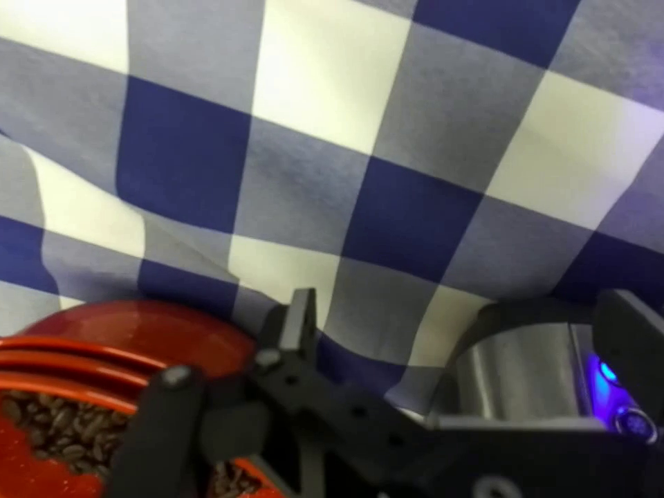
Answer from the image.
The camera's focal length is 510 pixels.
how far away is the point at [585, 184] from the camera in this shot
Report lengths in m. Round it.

Approx. 0.16 metres

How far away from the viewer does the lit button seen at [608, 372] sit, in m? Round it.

Approx. 0.15 metres

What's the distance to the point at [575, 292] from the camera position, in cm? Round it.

Approx. 19 centimetres

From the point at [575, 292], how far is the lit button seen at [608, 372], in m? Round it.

Approx. 0.04 metres

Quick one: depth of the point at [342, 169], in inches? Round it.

Approx. 7 inches

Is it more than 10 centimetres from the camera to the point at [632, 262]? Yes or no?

Yes

